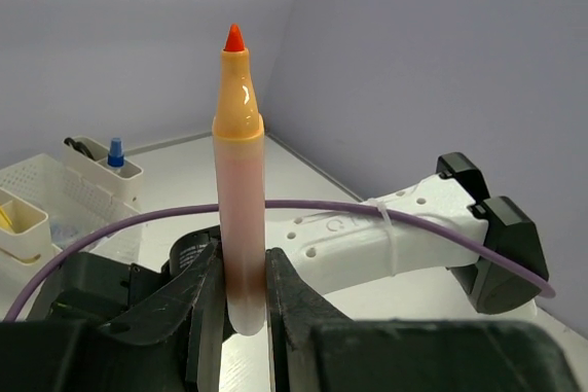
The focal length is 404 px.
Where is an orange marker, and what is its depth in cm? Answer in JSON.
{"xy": [240, 185], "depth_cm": 11.1}
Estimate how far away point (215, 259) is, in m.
0.128
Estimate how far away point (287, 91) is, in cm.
104.9
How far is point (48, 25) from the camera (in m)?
0.614
